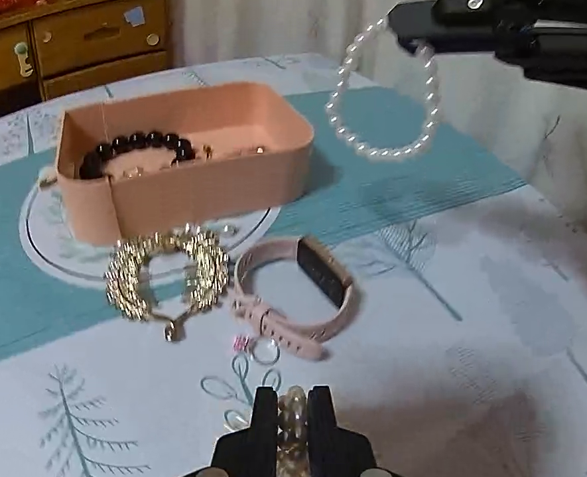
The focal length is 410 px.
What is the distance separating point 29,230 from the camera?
0.249 m

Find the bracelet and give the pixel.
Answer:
[383, 100]

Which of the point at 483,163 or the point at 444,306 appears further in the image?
the point at 483,163

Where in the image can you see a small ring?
[265, 352]

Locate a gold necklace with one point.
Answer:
(168, 272)

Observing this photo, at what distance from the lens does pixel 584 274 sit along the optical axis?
0.271 metres

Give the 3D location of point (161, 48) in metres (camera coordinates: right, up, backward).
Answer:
(-0.332, 0.501, -0.938)

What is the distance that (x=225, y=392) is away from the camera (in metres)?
0.178

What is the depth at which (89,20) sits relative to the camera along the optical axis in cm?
78.0

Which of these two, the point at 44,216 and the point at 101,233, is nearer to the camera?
the point at 101,233

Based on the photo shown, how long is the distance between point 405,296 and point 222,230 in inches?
4.81

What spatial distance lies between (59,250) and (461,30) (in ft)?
0.843

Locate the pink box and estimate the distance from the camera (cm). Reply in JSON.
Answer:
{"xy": [221, 180], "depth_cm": 25.0}

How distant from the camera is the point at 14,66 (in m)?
0.731

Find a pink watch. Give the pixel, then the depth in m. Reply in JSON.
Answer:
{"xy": [294, 292], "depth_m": 0.228}

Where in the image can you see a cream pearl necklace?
[292,445]

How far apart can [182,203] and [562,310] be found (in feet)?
0.878

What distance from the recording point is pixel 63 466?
139 mm

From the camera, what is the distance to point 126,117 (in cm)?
31.5

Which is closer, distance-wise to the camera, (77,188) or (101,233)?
(77,188)

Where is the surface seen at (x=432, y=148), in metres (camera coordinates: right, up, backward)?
(0.138, 0.092, -0.384)

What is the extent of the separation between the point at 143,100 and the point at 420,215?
24.1 centimetres

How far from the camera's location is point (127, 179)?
220mm
